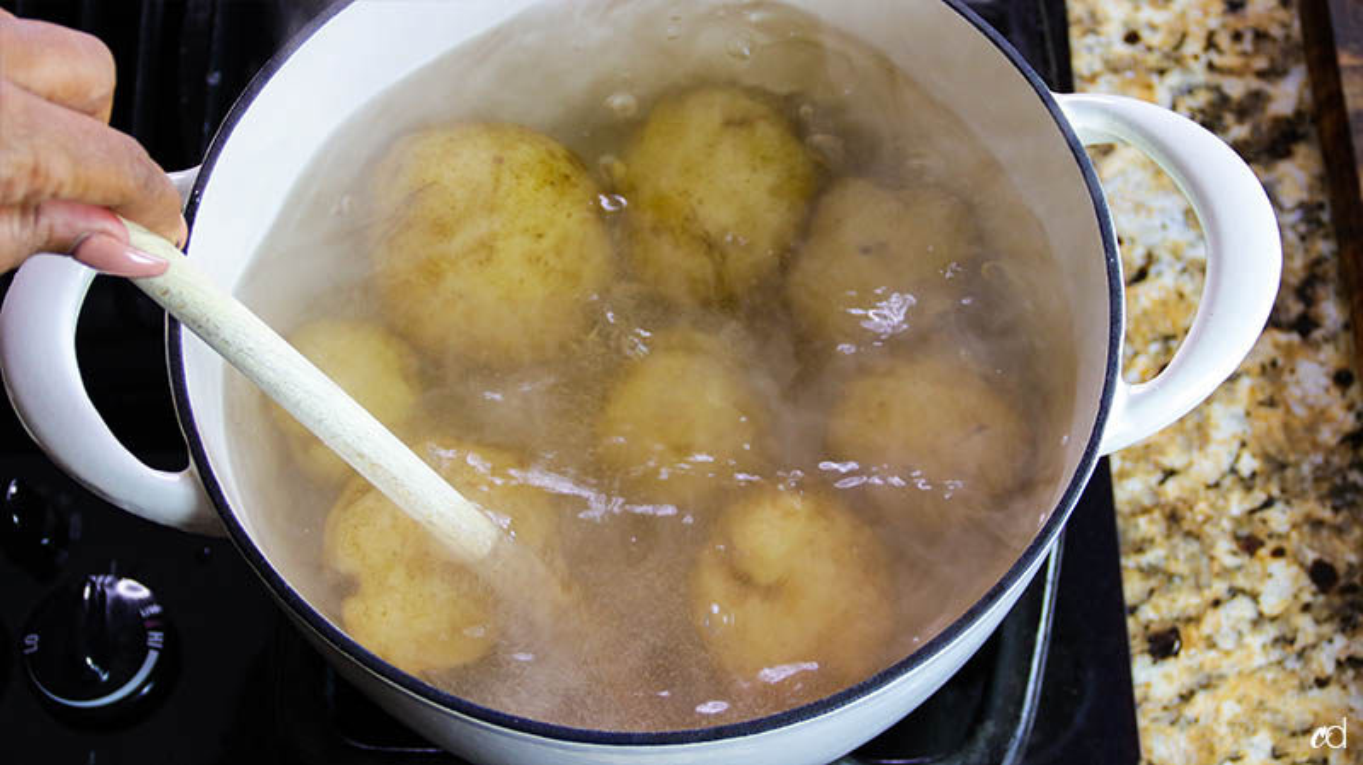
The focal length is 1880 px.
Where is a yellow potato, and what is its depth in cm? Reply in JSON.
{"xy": [489, 244], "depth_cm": 59.8}
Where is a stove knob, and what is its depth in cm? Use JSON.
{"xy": [97, 648], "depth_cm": 57.6}
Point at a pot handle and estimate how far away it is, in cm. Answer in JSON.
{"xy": [1227, 258], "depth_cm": 49.9}
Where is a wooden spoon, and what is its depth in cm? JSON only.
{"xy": [317, 404], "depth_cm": 47.9}
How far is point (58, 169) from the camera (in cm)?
38.0
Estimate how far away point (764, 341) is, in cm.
60.0
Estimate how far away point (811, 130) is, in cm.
63.4
